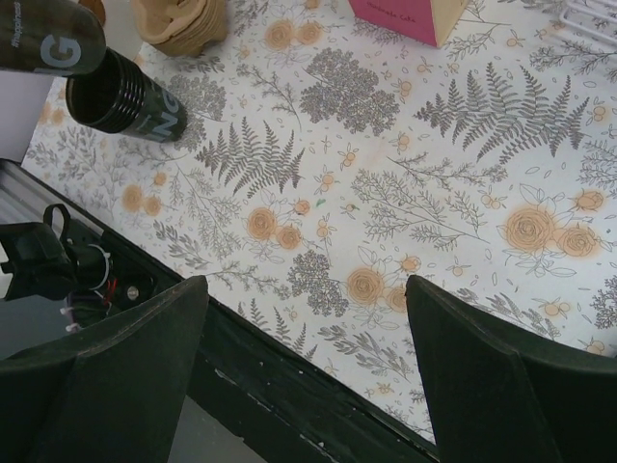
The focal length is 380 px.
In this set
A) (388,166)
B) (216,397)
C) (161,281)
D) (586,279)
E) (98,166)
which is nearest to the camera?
(586,279)

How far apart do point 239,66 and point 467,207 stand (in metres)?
0.335

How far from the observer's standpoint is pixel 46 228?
18.23 inches

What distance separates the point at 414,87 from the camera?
410 millimetres

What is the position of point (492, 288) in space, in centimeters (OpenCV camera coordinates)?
(18.1, 5.2, 37.2)

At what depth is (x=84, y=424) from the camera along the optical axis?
69 millimetres

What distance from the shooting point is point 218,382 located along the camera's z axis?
1.564 feet

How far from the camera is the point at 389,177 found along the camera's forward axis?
1.359ft

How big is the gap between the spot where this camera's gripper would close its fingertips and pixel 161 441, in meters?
0.071

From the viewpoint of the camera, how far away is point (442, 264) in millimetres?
390

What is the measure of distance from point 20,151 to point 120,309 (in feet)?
1.249

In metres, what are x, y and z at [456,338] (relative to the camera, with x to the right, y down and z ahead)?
(0.038, 0.026, 0.098)

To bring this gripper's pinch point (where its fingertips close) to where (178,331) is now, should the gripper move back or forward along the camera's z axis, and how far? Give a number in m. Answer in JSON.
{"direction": "back", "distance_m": 0.033}

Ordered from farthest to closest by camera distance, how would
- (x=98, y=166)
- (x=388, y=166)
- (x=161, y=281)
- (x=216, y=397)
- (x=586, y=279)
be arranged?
(x=98, y=166) → (x=161, y=281) → (x=216, y=397) → (x=388, y=166) → (x=586, y=279)

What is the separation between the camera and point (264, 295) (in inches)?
18.15

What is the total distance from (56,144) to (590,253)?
74.3 cm

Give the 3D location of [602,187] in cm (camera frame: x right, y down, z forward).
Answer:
(26.9, -4.4, 34.3)

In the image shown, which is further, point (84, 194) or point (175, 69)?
point (84, 194)

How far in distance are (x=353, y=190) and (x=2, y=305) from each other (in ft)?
2.103

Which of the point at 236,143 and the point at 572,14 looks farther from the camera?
the point at 236,143

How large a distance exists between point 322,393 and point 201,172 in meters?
0.316

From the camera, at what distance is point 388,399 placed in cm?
40.2

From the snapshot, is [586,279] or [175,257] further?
[175,257]

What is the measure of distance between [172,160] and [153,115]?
0.083m

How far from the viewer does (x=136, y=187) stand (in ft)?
1.788

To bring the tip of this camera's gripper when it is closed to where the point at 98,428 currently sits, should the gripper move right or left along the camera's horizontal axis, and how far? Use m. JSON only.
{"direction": "left", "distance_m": 0.040}

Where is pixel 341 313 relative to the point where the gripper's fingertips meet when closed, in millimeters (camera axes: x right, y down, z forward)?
(38, 69, 276)
